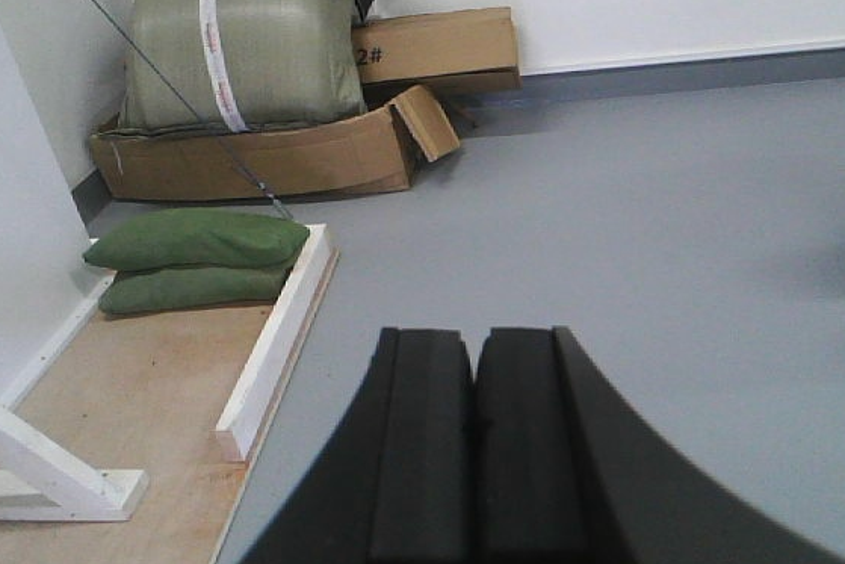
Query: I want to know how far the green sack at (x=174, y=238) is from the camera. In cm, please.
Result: 165 cm.
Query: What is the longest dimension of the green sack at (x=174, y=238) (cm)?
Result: 47 cm.
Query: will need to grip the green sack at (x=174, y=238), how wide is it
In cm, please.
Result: 13 cm.
